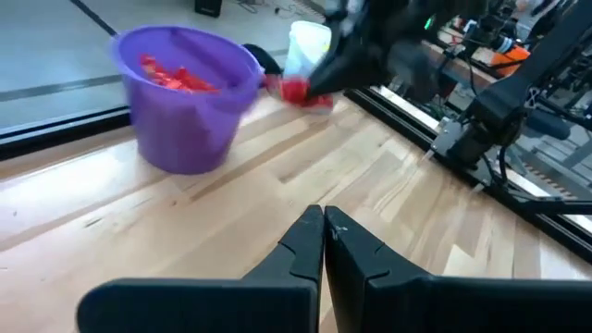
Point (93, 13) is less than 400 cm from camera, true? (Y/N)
Y

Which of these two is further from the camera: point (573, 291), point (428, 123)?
point (428, 123)

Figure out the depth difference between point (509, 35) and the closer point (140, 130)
about 105 cm

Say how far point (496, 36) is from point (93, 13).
about 271 cm

